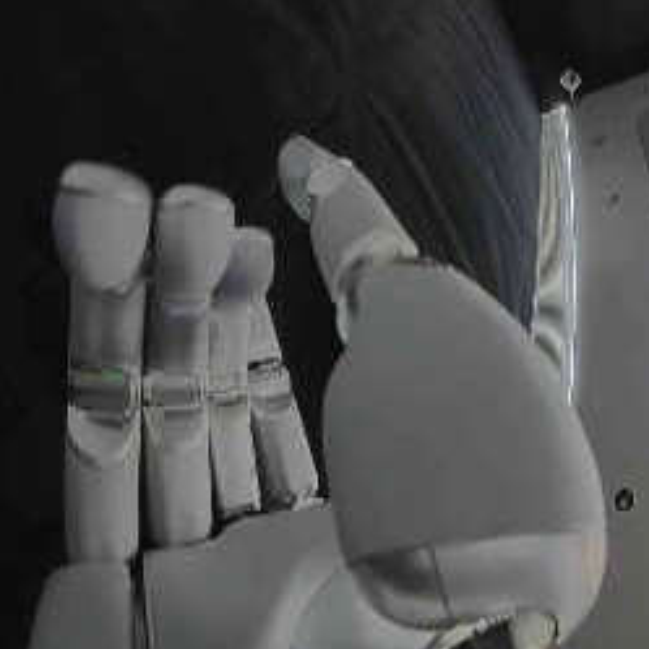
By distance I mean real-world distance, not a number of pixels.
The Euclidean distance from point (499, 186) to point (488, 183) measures 0.13 metres.
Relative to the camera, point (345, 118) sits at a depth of 0.73 metres.
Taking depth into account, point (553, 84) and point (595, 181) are 0.81 metres apart.
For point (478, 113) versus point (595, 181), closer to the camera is point (478, 113).
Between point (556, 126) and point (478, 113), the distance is 1.42 metres.
